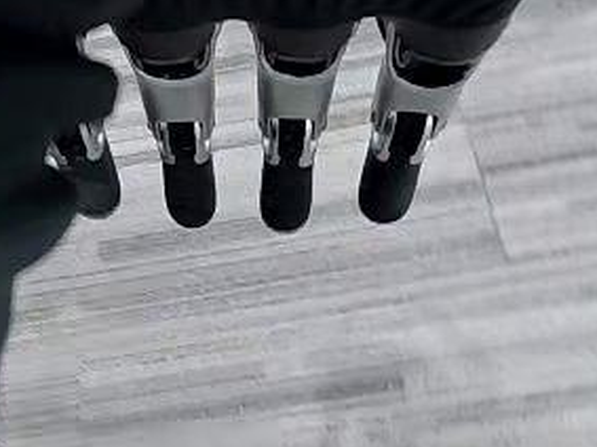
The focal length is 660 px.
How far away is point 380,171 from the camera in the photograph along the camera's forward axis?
7.44 inches

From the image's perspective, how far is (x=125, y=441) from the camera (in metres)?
0.602

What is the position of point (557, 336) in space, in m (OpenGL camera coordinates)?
(0.250, -0.111, -0.656)

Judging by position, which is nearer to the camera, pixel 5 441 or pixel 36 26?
pixel 36 26

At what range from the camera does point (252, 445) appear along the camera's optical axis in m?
0.602

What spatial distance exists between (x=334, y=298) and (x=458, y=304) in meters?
0.123

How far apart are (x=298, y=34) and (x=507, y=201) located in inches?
25.54

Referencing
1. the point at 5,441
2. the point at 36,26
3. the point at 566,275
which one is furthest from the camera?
the point at 566,275

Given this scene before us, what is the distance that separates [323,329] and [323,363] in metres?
0.035

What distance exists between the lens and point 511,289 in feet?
2.231

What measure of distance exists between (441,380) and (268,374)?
167 millimetres

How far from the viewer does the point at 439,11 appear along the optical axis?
0.103 meters

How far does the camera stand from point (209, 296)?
67.7cm

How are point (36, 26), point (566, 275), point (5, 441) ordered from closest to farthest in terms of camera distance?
point (36, 26) < point (5, 441) < point (566, 275)

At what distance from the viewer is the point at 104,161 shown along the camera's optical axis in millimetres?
147

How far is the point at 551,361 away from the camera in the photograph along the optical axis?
0.643 meters

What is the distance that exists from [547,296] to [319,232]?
23.5 centimetres

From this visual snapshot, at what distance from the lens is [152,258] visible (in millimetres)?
697

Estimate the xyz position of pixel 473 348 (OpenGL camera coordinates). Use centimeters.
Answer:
(17.0, -12.2, -65.0)

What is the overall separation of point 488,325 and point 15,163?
65.2 cm

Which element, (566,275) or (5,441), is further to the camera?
(566,275)

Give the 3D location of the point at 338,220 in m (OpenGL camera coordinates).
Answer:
(0.041, 0.002, -0.720)
